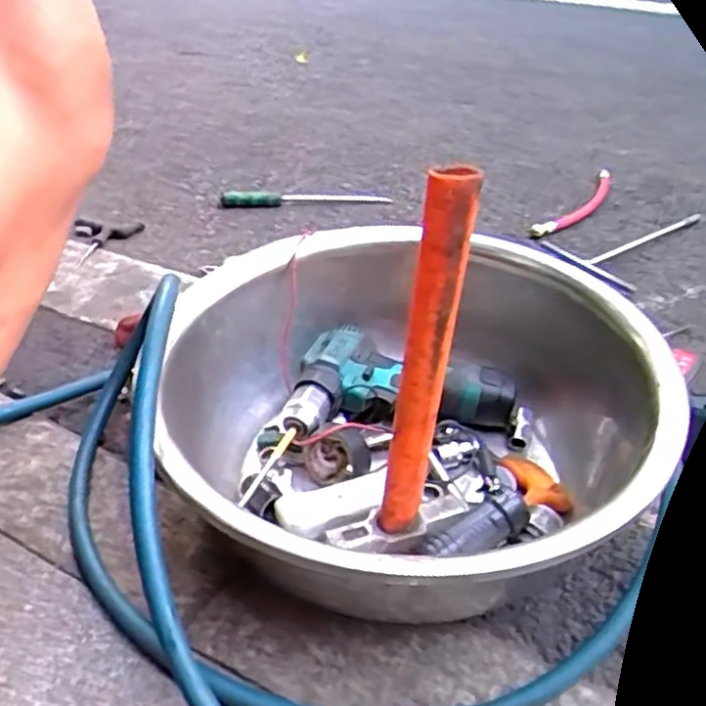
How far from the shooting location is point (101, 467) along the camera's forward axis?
660 millimetres

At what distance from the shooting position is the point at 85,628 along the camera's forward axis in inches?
20.82

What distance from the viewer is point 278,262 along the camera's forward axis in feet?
2.365

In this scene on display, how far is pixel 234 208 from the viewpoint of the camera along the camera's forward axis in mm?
1132

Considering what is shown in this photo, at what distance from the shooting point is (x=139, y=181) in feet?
3.973

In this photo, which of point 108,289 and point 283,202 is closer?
point 108,289

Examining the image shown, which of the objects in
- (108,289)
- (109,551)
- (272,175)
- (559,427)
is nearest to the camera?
(109,551)

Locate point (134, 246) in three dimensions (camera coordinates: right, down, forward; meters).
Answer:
(-0.306, -0.149, 1.034)

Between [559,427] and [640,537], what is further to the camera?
[559,427]

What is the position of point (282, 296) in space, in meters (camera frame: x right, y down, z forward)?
(-0.071, -0.056, 0.737)

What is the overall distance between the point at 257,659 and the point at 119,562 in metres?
0.139

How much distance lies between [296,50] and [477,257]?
139.5cm

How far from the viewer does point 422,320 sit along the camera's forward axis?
46.7 centimetres

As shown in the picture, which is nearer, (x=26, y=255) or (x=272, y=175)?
(x=26, y=255)

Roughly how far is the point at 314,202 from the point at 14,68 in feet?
2.714

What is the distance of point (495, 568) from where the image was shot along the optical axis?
16.82 inches

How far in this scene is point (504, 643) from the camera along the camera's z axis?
1.792ft

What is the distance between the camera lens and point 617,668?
0.530 metres

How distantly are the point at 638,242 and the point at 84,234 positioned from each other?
2.590 ft

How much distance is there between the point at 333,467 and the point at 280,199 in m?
0.597

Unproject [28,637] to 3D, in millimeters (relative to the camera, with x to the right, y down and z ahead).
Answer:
(-229, 200, 520)

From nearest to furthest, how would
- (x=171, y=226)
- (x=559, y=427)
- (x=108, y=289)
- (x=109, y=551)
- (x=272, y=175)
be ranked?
1. (x=109, y=551)
2. (x=559, y=427)
3. (x=108, y=289)
4. (x=171, y=226)
5. (x=272, y=175)

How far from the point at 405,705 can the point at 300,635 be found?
9.0 cm
